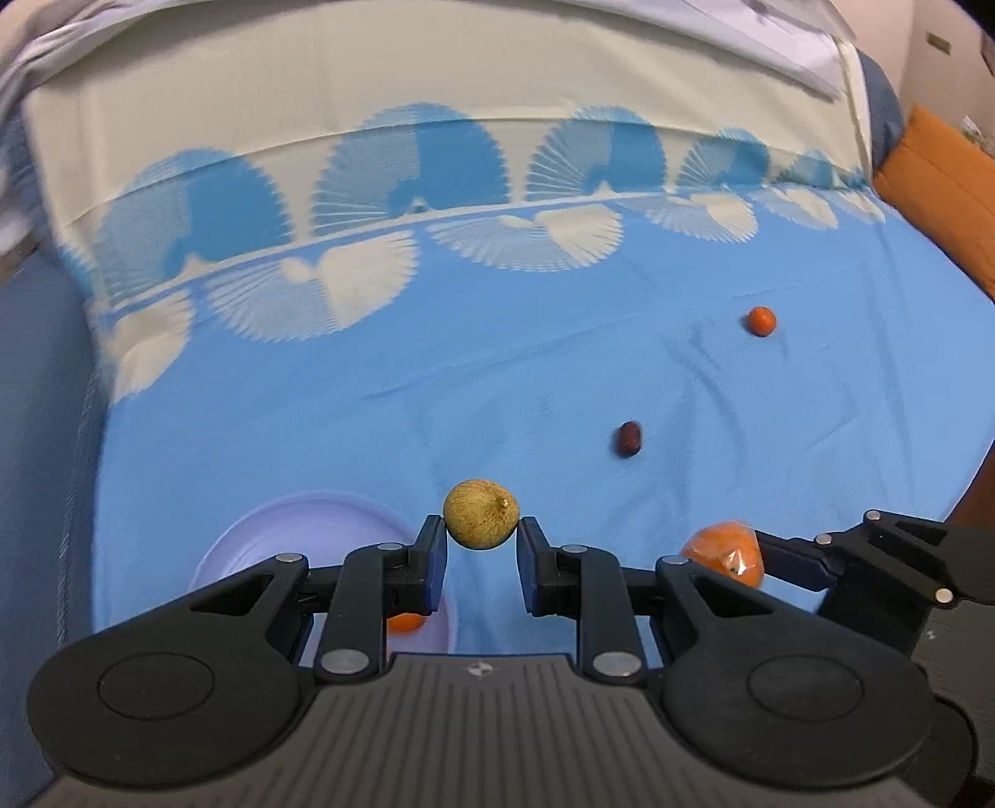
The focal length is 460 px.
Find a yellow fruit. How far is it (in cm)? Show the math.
Location: (478, 511)
Edge pixels: (481, 480), (481, 549)
Apparent size = 549 - 480 = 69 px
True size: about 2.3 cm
Distance from the camera = focal length * true size / apparent size = 460 * 2.3 / 69 = 15.3 cm
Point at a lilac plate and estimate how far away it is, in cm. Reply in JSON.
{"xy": [323, 528], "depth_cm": 32.6}
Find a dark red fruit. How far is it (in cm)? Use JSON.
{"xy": [630, 433], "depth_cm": 37.9}
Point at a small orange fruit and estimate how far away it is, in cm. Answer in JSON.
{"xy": [762, 321], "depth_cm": 46.4}
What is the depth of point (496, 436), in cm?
39.6
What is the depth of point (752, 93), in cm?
60.9
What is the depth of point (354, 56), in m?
0.416
